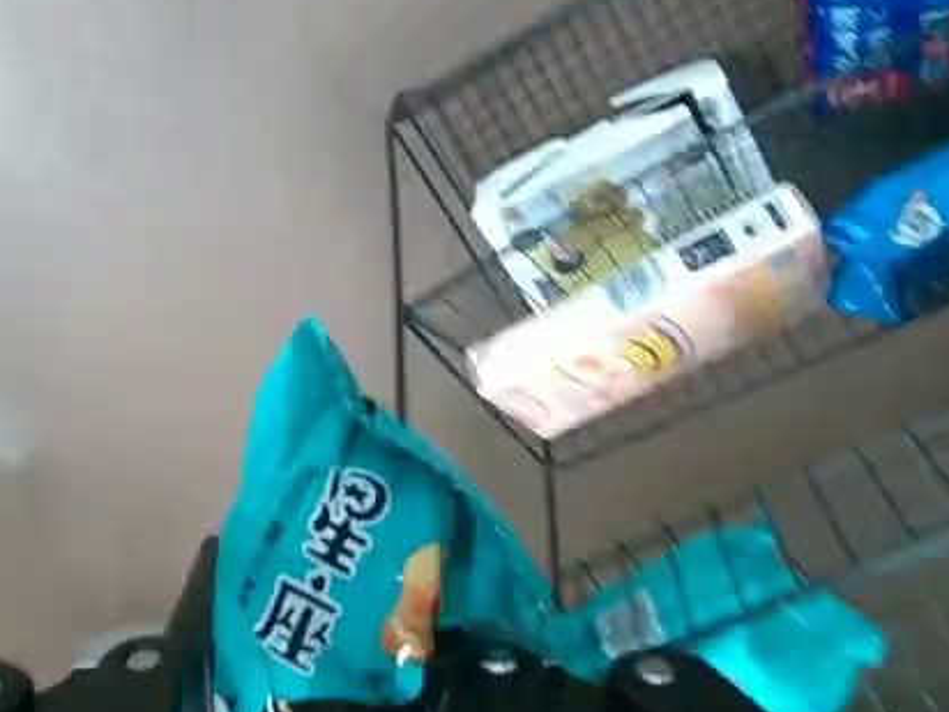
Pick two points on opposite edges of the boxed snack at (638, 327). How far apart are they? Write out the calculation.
Actual span ≈ 15.1 cm
Endpoints: (491, 401), (820, 236)
Span in pixels = √((820 − 491)² + (401 − 236)²) = 368 px
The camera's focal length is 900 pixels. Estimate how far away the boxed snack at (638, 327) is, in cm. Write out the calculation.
Depth = focal length × actual span ÷ span in pixels = 900 × 15.1 ÷ 368 = 36.9 cm
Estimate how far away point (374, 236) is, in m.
0.597
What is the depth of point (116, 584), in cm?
75.6
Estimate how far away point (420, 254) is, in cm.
59.7
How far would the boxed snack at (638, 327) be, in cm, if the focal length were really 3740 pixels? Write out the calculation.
Depth = focal length × actual span ÷ span in pixels = 3740 × 15.1 ÷ 368 = 153.5 cm
